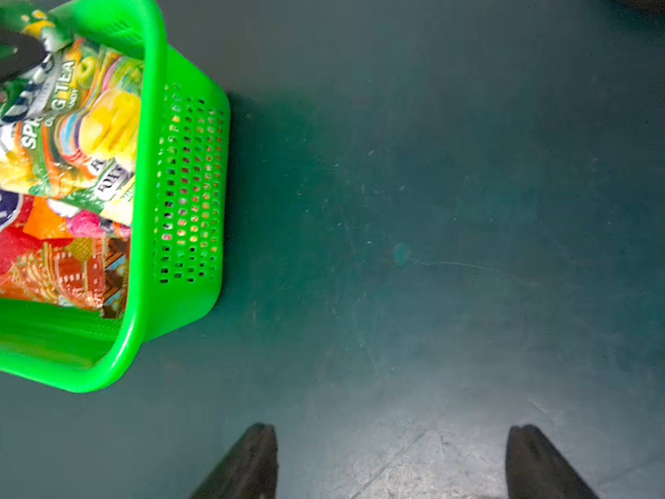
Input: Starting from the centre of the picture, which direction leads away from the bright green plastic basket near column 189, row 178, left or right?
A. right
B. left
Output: A
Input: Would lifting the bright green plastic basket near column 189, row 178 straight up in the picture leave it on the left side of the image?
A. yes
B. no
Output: A
